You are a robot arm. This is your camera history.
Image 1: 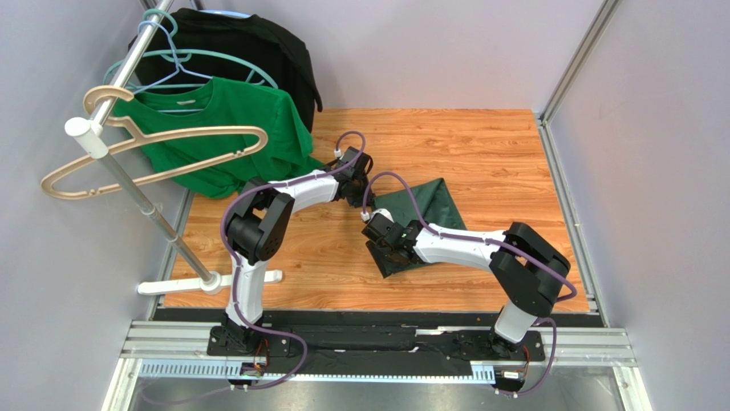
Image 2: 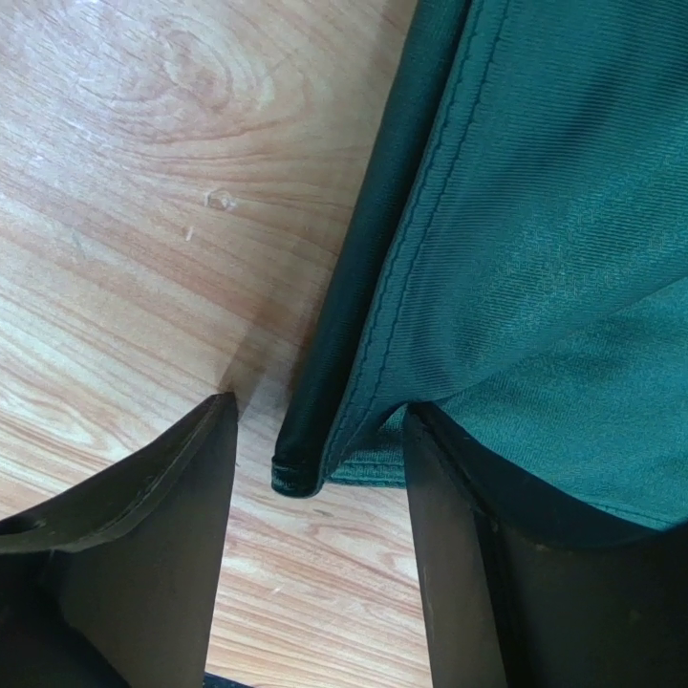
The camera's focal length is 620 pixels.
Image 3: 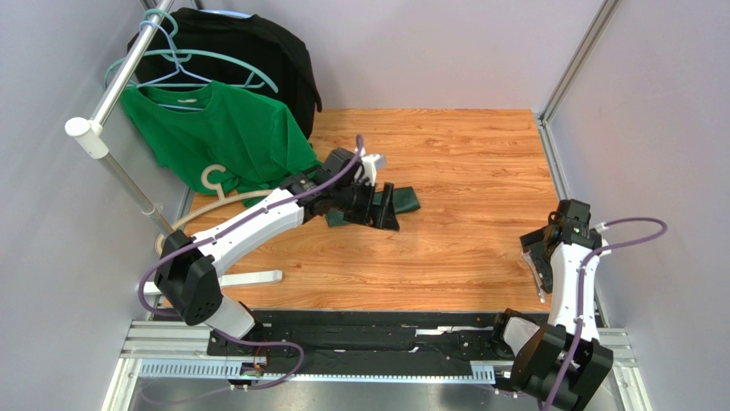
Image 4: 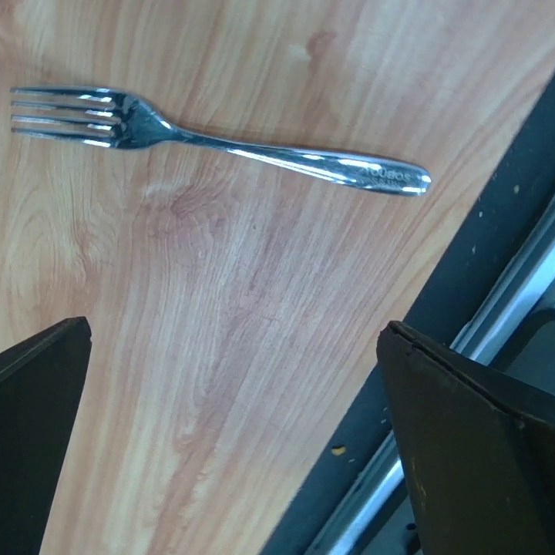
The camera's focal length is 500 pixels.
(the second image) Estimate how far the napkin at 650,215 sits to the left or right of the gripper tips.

68mm to the right.

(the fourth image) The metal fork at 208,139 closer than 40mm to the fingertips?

No.

